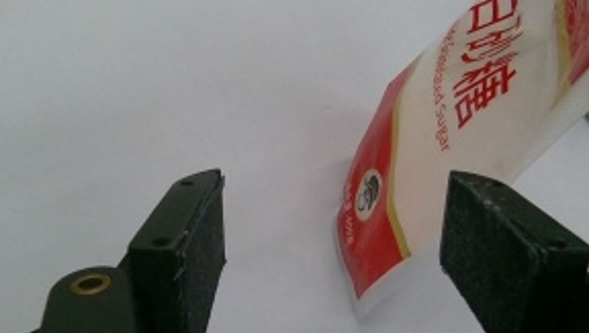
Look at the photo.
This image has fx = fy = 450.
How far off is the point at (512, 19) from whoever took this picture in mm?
Approximately 134 mm.
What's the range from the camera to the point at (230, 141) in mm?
Approximately 233 mm.
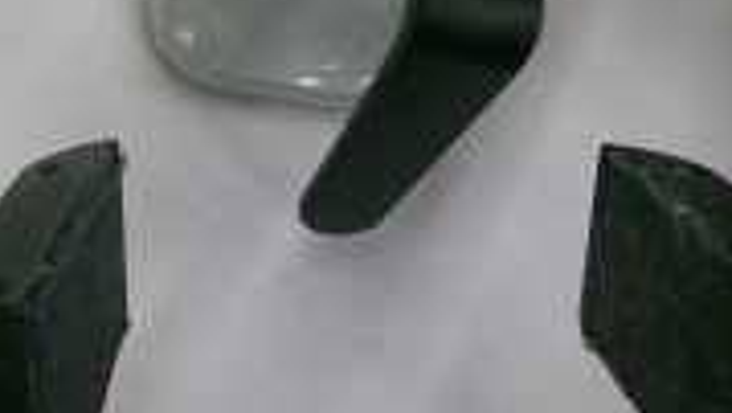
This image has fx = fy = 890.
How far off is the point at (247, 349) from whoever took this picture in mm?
Approximately 165 mm.
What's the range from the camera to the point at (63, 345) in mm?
Approximately 77 mm.
